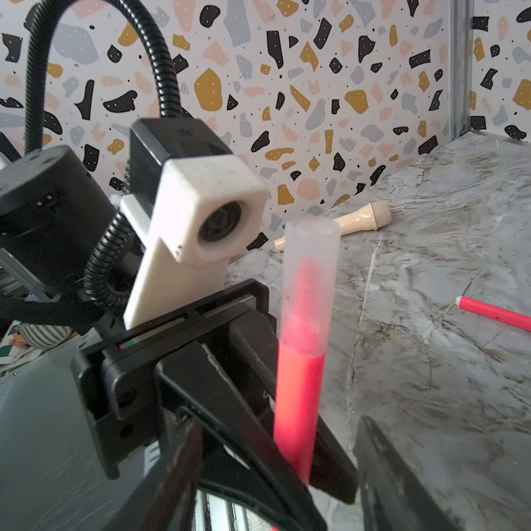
How far must the fingertips go to be at the pen seen at [300, 386]? Use cm.
That's about 1.7 centimeters.

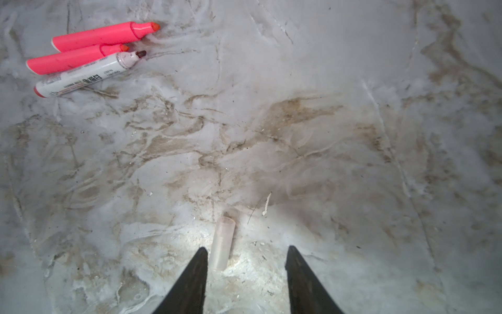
How far must the fingertips go to be at the white pen? Use cm.
That's about 21.4 centimeters.

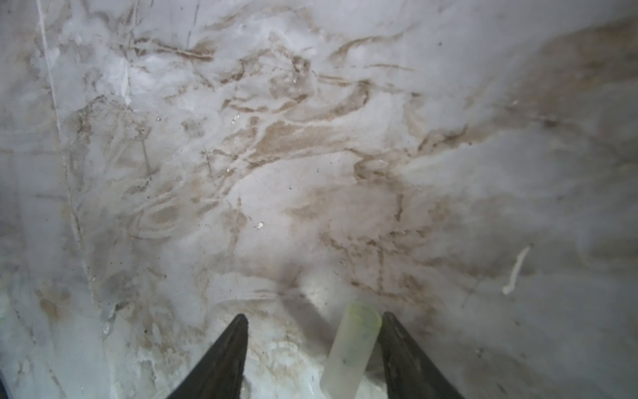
How far must the fingertips go to be at the pale translucent pen cap seen at [352, 349]? Use cm.
That's about 2.0 centimeters.

